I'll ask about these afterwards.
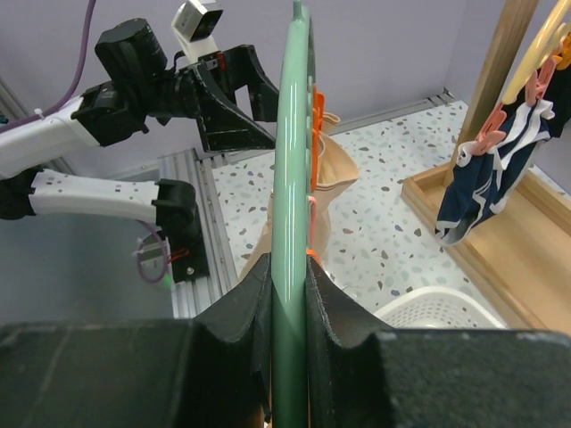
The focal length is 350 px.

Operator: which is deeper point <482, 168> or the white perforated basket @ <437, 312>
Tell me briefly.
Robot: the white perforated basket @ <437, 312>
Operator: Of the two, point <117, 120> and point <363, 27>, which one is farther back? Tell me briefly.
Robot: point <363, 27>
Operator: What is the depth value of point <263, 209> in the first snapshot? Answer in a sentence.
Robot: I'd say 78 centimetres.
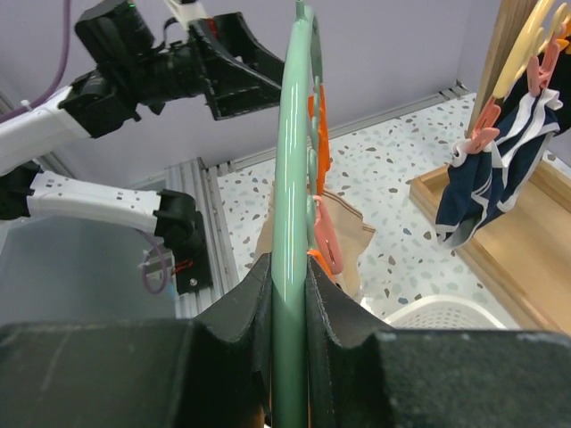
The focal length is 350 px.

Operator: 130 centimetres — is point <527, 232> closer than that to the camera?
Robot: Yes
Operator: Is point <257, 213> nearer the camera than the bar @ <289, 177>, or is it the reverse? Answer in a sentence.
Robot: The bar @ <289, 177> is the nearer one.
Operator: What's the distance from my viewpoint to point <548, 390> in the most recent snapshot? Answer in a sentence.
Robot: Its depth is about 3 centimetres.
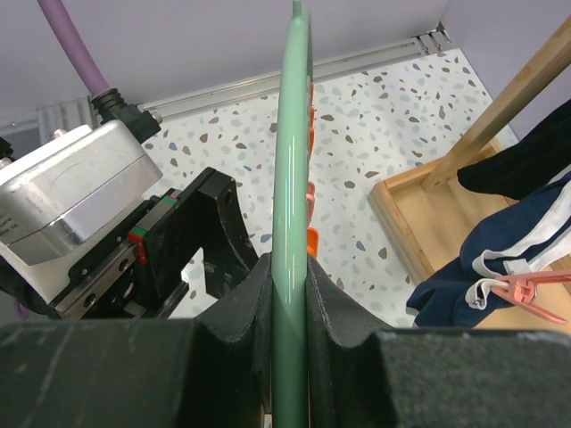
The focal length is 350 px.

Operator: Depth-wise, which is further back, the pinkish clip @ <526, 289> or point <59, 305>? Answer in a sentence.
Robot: The pinkish clip @ <526, 289> is deeper.
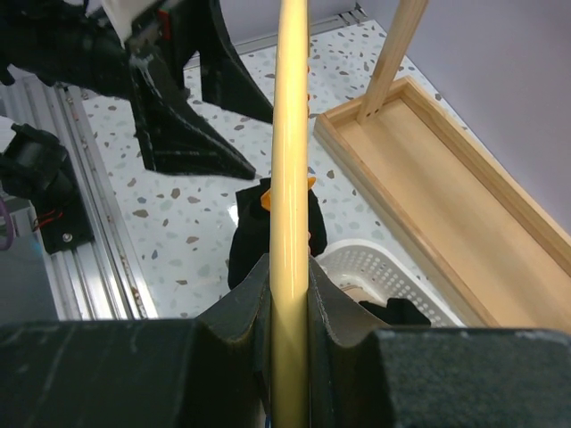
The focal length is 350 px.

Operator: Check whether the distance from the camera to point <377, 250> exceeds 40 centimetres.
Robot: Yes
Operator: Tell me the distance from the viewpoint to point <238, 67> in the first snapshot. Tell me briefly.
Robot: 45 centimetres, roughly.
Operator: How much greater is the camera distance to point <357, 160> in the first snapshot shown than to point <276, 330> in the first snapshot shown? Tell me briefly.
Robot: Estimated 74 centimetres.
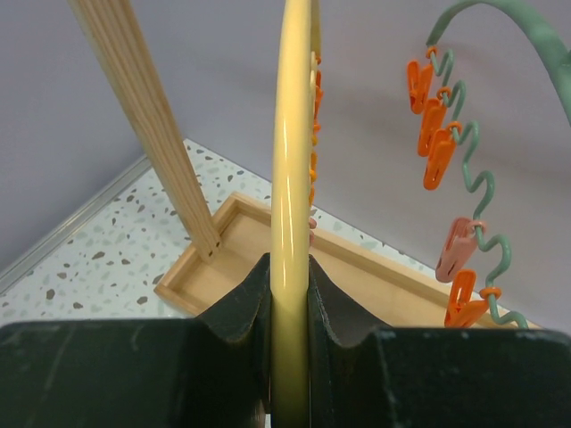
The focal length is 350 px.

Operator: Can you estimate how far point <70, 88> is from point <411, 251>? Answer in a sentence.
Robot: I get 70 centimetres.
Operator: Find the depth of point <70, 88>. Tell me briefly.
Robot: 65 centimetres, roughly.
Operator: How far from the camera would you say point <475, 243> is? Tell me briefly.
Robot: About 25 centimetres from the camera.
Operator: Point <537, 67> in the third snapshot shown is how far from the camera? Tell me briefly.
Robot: Close to 34 centimetres.
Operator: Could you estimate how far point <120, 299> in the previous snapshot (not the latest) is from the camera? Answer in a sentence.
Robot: I'd estimate 53 centimetres.
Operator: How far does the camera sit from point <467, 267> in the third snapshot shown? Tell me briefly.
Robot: Approximately 30 centimetres.
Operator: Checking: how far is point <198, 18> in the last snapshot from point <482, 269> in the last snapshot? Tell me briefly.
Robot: Around 60 centimetres.
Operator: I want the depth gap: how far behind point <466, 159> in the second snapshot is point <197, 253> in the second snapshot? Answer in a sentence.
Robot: I'd say 33 centimetres.
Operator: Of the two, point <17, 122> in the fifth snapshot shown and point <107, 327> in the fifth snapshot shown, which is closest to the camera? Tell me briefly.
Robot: Point <107, 327> in the fifth snapshot shown.
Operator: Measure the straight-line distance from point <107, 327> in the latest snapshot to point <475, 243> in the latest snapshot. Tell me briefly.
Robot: Straight line: 27 centimetres.
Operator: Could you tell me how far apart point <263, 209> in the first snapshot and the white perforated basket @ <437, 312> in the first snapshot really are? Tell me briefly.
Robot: Roughly 40 centimetres.
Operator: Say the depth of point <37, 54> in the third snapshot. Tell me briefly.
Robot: Looks like 54 centimetres.
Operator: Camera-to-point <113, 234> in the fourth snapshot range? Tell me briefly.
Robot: About 57 centimetres.
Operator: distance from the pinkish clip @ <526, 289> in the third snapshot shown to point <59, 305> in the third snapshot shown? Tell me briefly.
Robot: Roughly 27 centimetres in a straight line.
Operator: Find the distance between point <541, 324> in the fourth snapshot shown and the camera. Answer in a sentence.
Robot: It's 57 centimetres away.
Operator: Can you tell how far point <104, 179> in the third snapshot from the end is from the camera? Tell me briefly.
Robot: Looks like 11 centimetres.
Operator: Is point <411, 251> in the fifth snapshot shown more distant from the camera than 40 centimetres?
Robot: Yes
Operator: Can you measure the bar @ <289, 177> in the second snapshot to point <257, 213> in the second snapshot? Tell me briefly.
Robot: Around 65 centimetres.
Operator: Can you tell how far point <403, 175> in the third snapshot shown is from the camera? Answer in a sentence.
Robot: That's 56 centimetres.
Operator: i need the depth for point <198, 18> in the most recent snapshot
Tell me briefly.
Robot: Depth: 54 centimetres.
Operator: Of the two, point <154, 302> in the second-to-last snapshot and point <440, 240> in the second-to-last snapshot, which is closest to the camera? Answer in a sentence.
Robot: Point <154, 302> in the second-to-last snapshot is in front.
